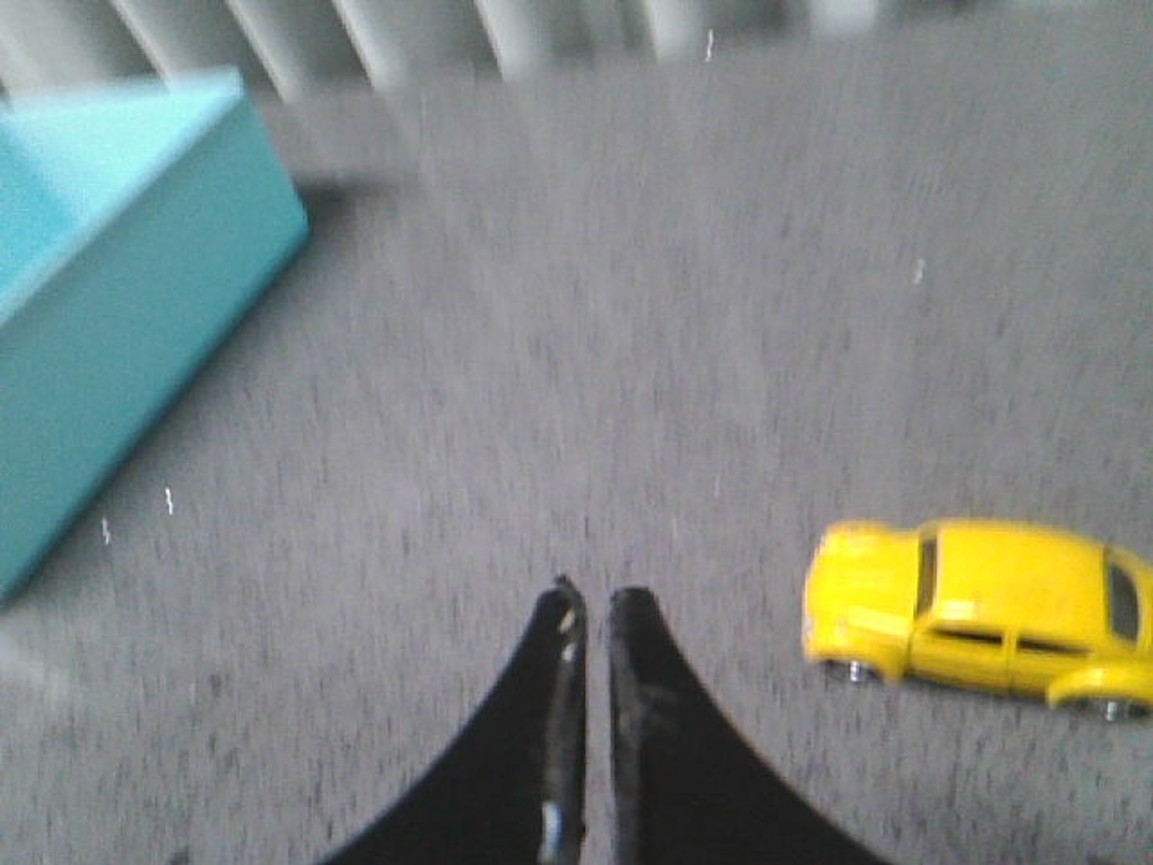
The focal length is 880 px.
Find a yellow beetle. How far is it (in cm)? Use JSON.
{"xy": [1015, 608], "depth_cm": 24.1}
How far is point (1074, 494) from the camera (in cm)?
29.7
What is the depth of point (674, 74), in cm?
55.5
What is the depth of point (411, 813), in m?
0.067
